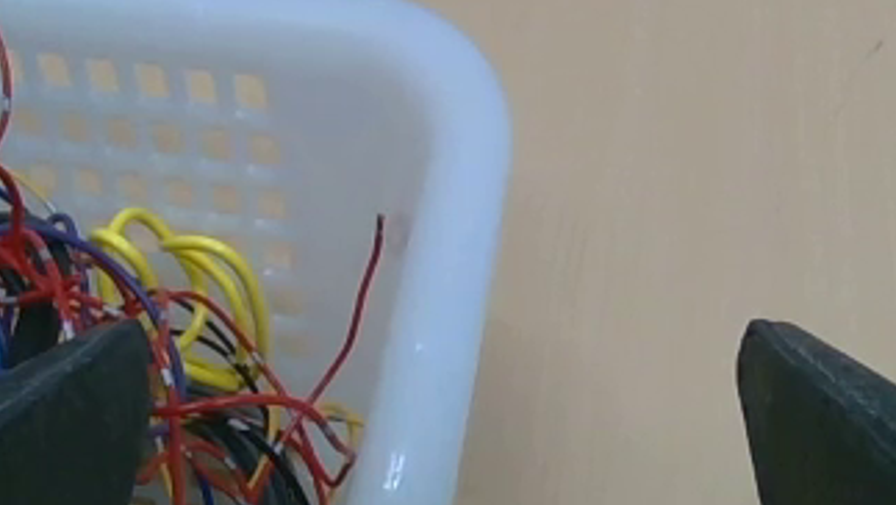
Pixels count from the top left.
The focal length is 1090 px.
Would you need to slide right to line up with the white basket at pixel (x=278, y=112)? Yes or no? no
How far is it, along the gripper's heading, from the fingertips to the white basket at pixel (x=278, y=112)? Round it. 0.06 metres
